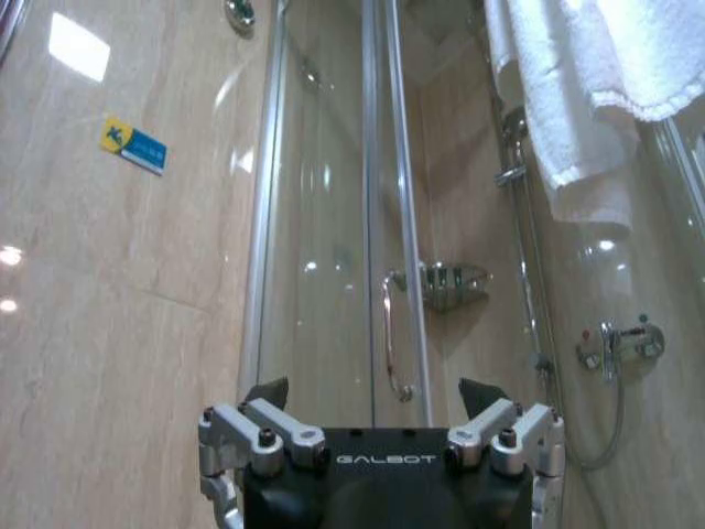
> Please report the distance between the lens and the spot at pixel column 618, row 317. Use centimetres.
108.1cm
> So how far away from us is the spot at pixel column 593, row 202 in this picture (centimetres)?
46.8cm
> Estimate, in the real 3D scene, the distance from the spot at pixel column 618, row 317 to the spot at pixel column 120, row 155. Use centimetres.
137.4cm
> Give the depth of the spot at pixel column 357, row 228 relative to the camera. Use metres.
0.690m
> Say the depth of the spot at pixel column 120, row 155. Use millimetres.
769mm
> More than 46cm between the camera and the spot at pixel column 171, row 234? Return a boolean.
true
